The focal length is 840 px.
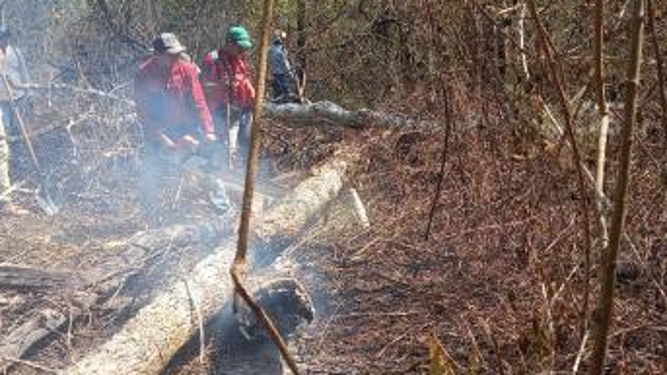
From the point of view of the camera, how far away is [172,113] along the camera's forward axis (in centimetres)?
735

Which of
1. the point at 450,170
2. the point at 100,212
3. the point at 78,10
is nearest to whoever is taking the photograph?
the point at 450,170

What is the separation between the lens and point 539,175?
4367 mm

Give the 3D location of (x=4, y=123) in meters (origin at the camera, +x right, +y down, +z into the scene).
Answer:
(-3.42, -0.67, 8.74)

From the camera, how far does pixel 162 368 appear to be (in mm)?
4405

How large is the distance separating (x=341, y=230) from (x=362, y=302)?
1.19m

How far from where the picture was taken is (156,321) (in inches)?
177

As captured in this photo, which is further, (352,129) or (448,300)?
(352,129)

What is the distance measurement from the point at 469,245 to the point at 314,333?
1273 mm

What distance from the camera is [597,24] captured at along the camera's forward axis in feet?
5.18

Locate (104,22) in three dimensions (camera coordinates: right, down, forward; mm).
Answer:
(-2984, -2151, 10864)

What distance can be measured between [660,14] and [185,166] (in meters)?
4.60

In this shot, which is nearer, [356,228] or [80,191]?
[356,228]

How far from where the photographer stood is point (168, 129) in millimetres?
7432

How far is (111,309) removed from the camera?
207 inches

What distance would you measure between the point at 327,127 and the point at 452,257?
335cm

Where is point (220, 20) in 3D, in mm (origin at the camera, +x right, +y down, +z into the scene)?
(-1586, -2354, 11737)

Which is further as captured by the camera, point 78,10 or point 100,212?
point 78,10

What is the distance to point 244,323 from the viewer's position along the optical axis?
15.7ft

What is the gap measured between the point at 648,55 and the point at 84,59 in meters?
7.64

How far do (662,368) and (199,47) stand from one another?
882 cm

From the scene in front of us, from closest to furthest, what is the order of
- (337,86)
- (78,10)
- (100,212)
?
(100,212) < (337,86) < (78,10)

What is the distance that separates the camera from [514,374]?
406cm
